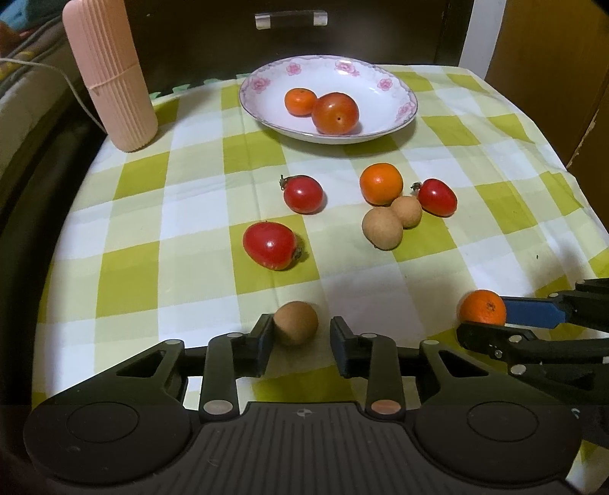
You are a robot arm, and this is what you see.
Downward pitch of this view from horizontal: 58°
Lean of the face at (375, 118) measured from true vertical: 79°
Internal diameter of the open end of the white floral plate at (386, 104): 0.174 metres
